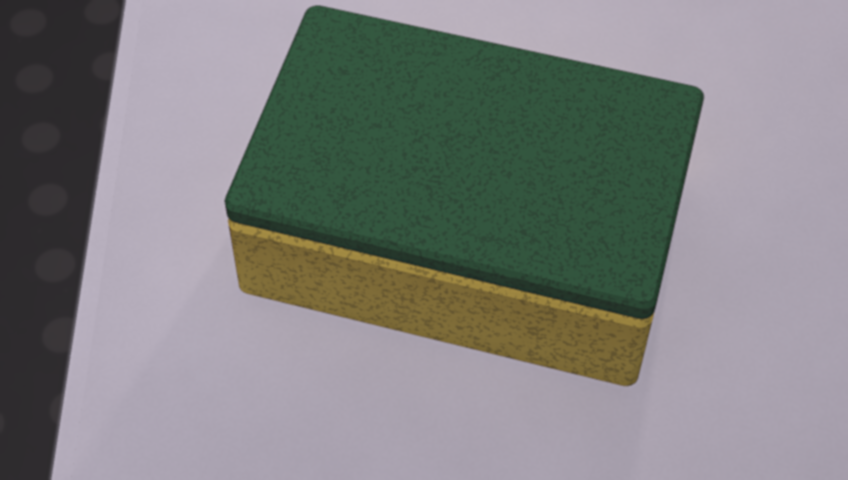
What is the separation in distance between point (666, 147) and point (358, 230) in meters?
0.066

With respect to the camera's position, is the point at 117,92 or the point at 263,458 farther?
the point at 117,92

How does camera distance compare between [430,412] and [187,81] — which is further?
[187,81]

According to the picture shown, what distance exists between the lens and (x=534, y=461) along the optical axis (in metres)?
0.318

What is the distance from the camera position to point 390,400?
32.5 cm

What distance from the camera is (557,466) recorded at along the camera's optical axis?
317 millimetres

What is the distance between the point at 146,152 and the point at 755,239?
139 mm

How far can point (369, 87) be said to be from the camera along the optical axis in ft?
1.077

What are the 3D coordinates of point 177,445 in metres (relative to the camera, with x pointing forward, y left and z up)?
(0.319, 0.050, -0.042)

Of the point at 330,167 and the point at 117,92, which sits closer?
the point at 330,167

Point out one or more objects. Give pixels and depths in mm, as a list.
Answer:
- sponge [465,192]: 313 mm

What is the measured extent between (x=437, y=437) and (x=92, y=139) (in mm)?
698

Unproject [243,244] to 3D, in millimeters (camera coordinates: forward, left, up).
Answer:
(321, 37, -1)

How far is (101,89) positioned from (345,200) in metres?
0.720

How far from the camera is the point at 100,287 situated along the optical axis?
34.0 centimetres

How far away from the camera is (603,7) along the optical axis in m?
0.387

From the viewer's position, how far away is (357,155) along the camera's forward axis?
0.318 metres

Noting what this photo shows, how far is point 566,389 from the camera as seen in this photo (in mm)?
327
